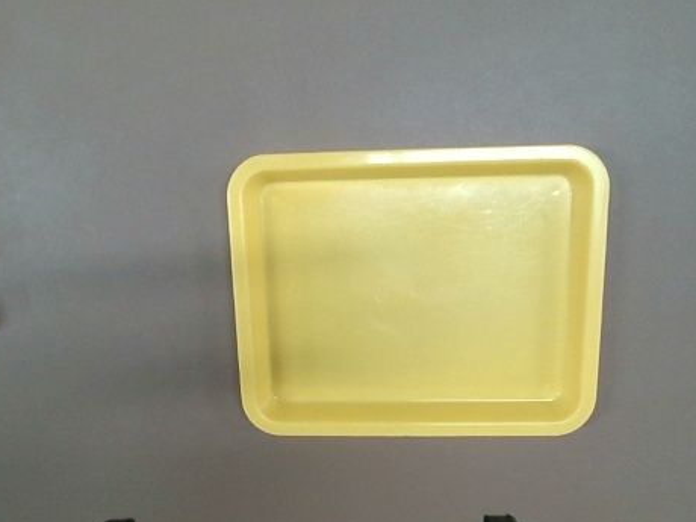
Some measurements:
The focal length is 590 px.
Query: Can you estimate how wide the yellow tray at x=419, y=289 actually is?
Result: 333mm.
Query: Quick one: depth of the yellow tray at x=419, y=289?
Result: 553mm.
